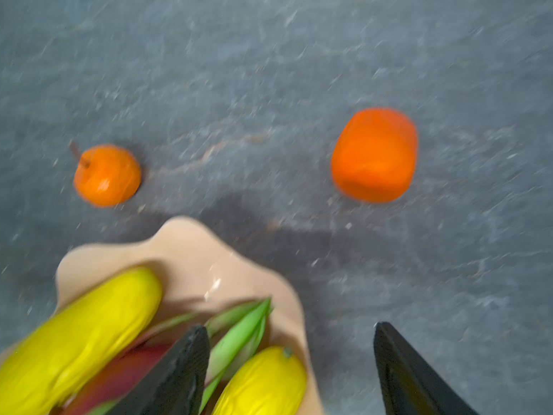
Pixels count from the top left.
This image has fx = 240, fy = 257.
If the photo were rotated 90 degrees clockwise, which would be further left: the yellow oblong plastic mango at 82,337 or the small orange at 376,147?
[A] the yellow oblong plastic mango [B] the small orange

A

Suppose a robot must pull the small orange at 376,147, not push it, so it lines up with the image centre. Which side of the small orange at 376,147 should the gripper hold, left or right?
[A] right [B] left

B

From the camera's viewpoint, on which side of the small orange at 376,147 is the yellow oblong plastic mango at 82,337 not located: left or right?
[A] right [B] left

A

